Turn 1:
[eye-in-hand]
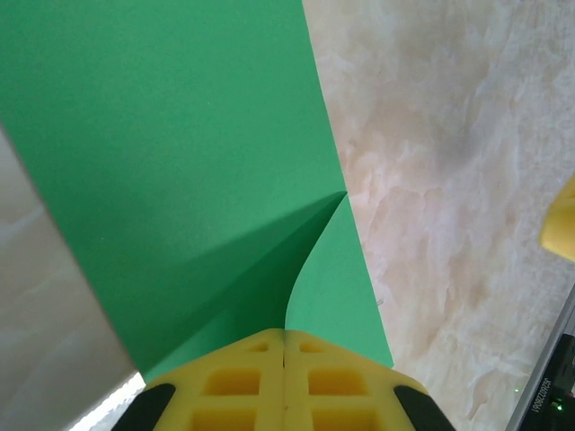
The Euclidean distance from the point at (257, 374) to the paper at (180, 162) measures six centimetres.
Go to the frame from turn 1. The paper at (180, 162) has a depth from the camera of ten centimetres.
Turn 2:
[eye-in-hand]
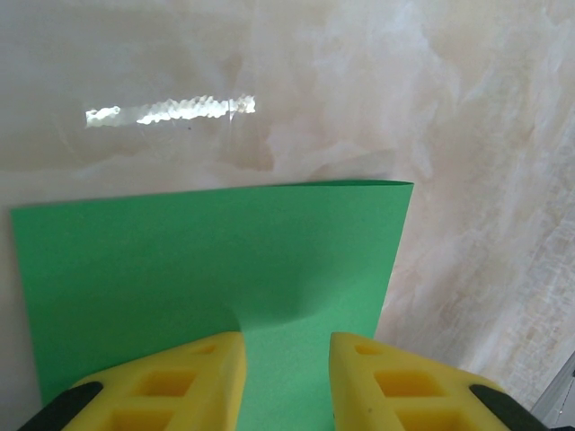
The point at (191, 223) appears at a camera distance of seven centimetres.
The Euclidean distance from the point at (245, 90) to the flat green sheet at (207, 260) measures four centimetres.
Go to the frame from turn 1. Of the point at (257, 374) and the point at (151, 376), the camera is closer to the point at (257, 374).
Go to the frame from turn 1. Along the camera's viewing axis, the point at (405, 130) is sixteen centimetres out.
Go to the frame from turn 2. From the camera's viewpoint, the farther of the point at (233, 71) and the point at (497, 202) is the point at (497, 202).
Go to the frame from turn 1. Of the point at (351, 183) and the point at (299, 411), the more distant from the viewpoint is the point at (351, 183).
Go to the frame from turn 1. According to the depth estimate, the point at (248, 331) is twelve centimetres from the camera.
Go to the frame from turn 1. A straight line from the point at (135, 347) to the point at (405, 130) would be fourteen centimetres long.
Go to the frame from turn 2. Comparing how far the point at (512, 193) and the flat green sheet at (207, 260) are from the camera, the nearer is the flat green sheet at (207, 260).
